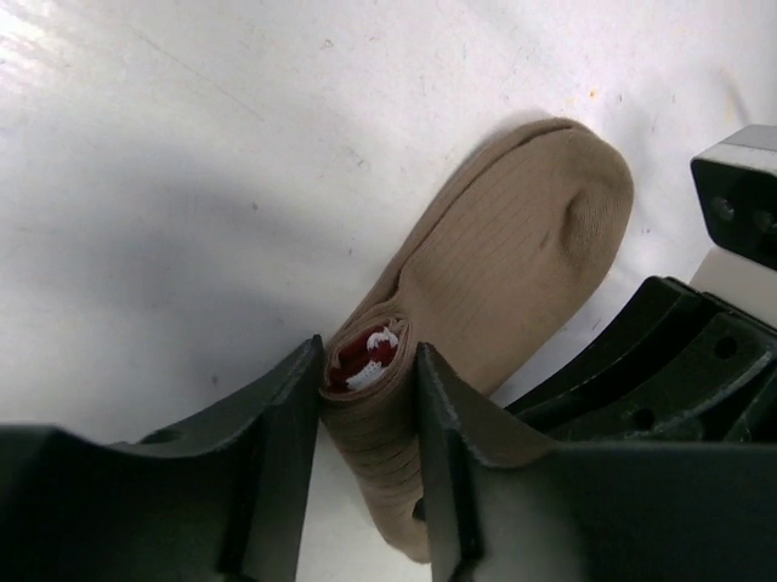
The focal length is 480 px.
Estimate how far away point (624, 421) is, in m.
0.151
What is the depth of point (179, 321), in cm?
12.6
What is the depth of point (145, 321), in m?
0.121
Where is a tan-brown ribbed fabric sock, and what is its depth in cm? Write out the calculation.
Location: (516, 241)
Edge pixels: (359, 483), (581, 125)
Apparent size = √((581 − 359)² + (483 − 125)²) = 421 px
Real size ≈ 15.1 cm
Distance = focal length × real size ÷ apparent size = 480 × 15.1 ÷ 421 = 17.2 cm
